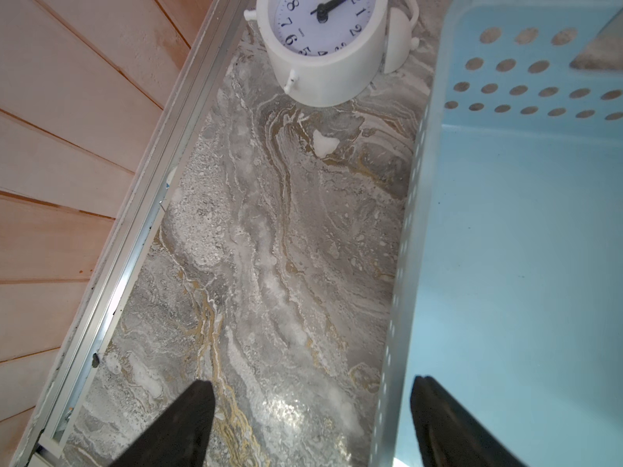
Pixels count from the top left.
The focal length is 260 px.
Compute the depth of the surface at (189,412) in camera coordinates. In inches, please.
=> 2.8in.
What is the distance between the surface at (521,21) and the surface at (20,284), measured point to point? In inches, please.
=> 14.4in.
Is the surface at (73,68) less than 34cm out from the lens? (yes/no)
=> Yes.
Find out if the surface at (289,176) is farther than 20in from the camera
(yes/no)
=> No.
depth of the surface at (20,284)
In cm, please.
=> 21.6cm.
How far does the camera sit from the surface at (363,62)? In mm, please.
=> 174mm.
